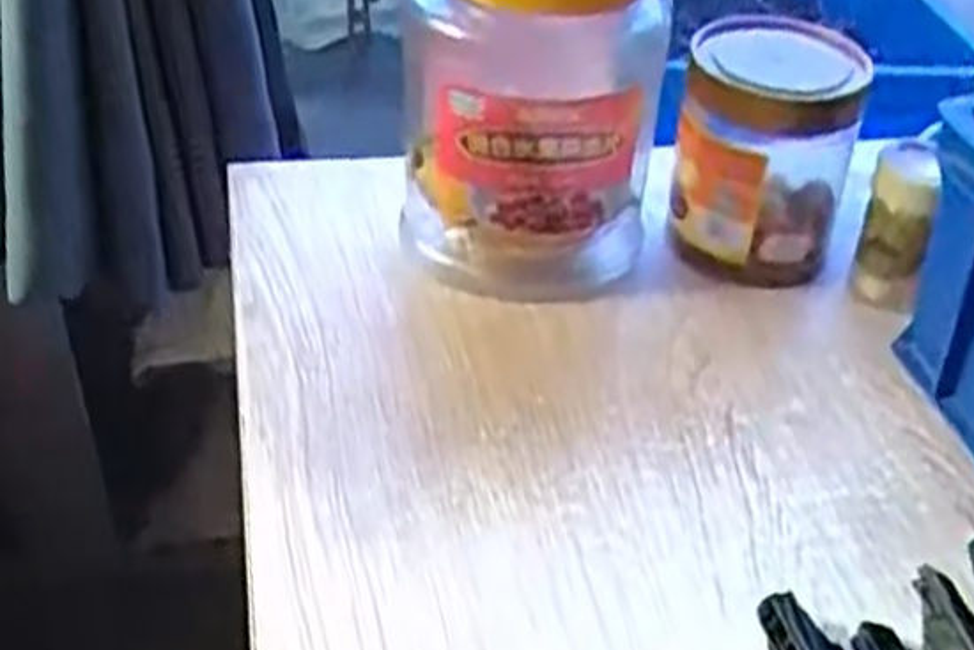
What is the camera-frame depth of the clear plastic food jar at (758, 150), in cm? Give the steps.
Edges: (793, 17), (723, 274)
Physical size across the view ≈ 12.9 cm
Apparent size = √((793 - 723)² + (274 - 17)²) = 266 px
Focal length ≈ 1270 px
Depth = focal length · physical size / apparent size = 1270 · 12.9 / 266 = 61.6 cm
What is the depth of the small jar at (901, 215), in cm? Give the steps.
Edges: (918, 139), (878, 307)
Physical size across the view ≈ 8.2 cm
Apparent size = √((918 - 878)² + (307 - 139)²) = 173 px
Depth = focal length · physical size / apparent size = 1270 · 8.2 / 173 = 60.2 cm
